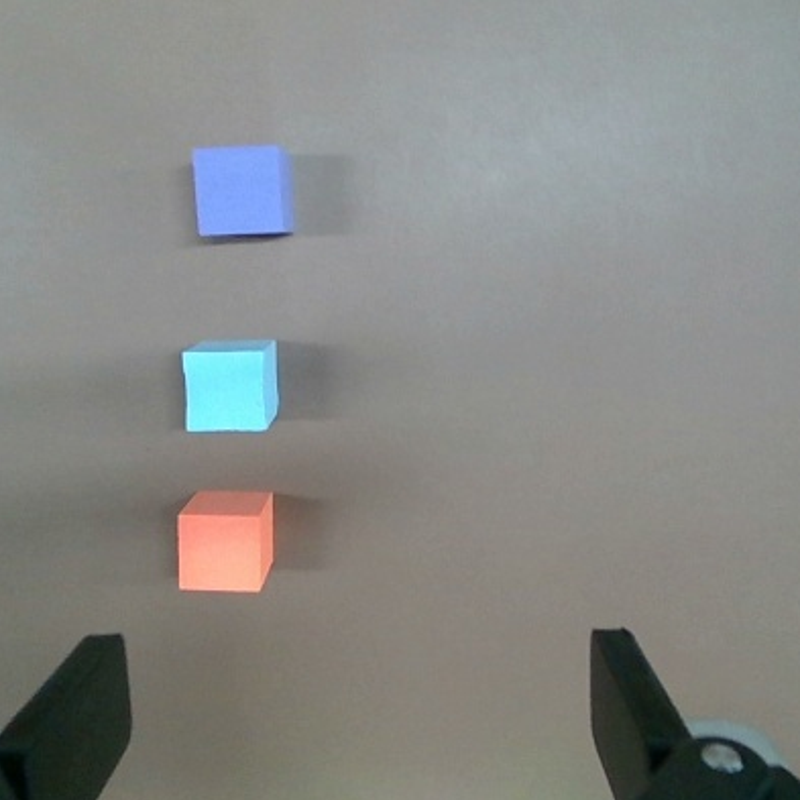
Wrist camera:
Query: In a 1x2 grid whose cells are indexed by decreasing x, which cell contains the blue block at pixel (241, 182), column 1 or column 0? Format: JSON
Result: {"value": "column 1"}
Query: Discarding the one that sits higher in the picture, which of the blue block at pixel (241, 182) or the orange block at pixel (224, 528) is kept? Format: JSON
Result: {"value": "the orange block"}
